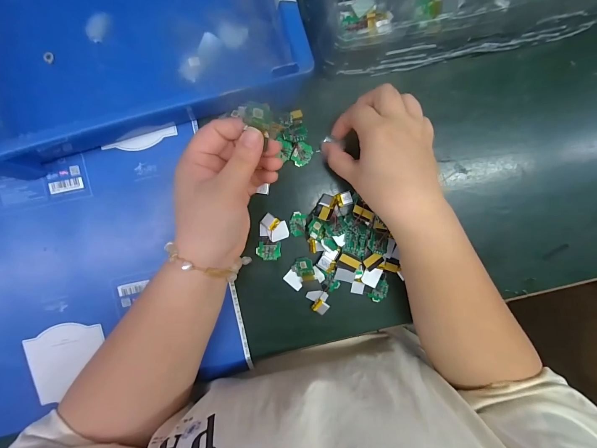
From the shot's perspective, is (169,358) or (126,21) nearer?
(169,358)

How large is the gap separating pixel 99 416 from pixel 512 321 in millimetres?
372

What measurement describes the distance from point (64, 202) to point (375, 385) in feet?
1.115

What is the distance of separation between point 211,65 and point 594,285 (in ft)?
1.857

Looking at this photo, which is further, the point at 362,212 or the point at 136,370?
the point at 362,212

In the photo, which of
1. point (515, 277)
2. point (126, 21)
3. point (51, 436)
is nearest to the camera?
point (51, 436)

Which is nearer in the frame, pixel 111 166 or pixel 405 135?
pixel 405 135

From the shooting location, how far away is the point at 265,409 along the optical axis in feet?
0.728

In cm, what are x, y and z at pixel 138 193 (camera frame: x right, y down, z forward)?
(-16.2, -3.1, 30.0)

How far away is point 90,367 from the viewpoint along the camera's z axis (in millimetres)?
257

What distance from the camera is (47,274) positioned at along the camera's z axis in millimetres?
301

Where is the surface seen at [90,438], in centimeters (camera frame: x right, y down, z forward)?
(-16.4, 16.9, 23.3)

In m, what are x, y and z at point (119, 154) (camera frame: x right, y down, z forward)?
(-0.180, -0.069, 0.298)

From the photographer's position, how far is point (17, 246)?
0.297 metres

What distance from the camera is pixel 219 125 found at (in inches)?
9.30

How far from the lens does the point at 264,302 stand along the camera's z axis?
323mm

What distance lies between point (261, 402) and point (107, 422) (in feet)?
0.404

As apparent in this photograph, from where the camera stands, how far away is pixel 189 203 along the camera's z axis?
233 mm

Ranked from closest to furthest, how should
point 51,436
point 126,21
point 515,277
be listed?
point 51,436
point 126,21
point 515,277

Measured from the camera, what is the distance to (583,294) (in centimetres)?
43.1

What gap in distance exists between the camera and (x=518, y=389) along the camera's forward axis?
25.8 centimetres

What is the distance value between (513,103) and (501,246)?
16.2cm

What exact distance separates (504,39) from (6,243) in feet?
1.767
